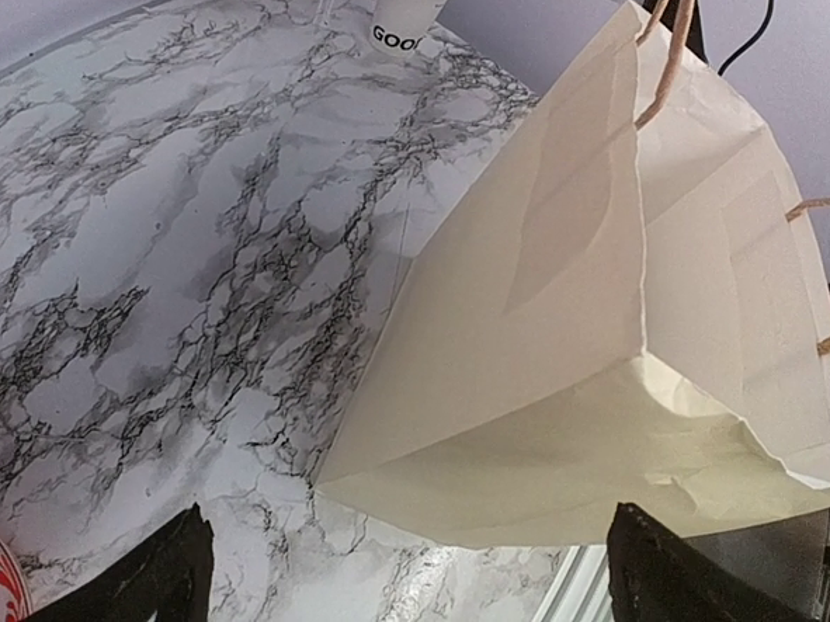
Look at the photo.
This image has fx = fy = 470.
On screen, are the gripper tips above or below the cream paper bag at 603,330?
below
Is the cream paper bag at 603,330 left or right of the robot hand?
right
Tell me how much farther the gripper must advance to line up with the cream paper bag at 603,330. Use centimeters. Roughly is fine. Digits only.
1
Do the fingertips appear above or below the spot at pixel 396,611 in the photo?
above
